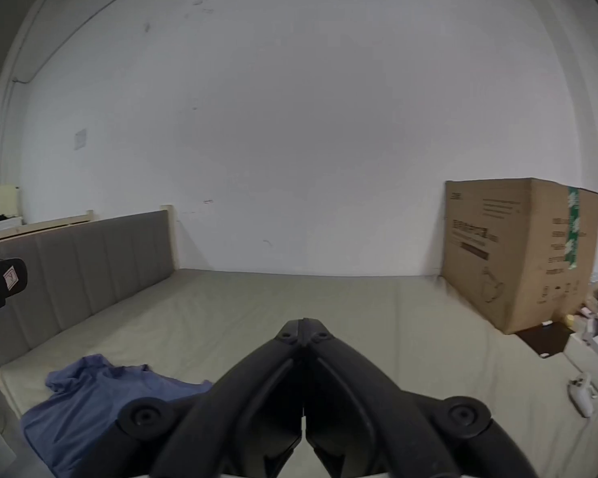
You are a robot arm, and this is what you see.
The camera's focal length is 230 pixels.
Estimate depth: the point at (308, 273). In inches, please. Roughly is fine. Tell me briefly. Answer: Estimated at 47 inches.
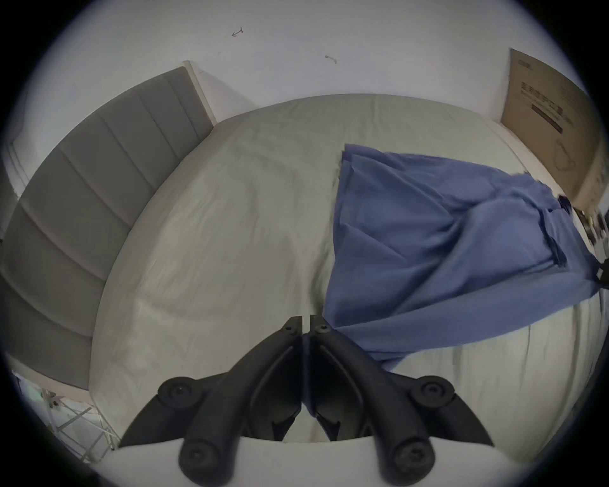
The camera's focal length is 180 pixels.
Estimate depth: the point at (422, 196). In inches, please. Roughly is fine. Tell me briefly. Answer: Estimated at 7 inches.
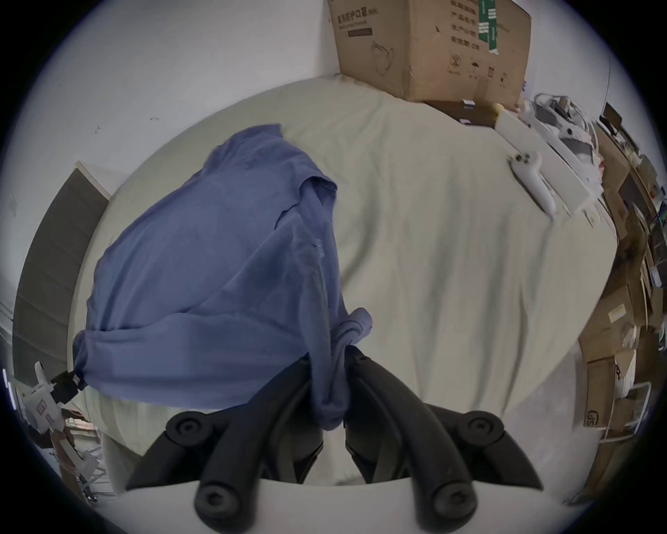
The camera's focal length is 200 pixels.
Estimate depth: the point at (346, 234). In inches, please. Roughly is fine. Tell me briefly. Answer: Estimated at 8 inches.
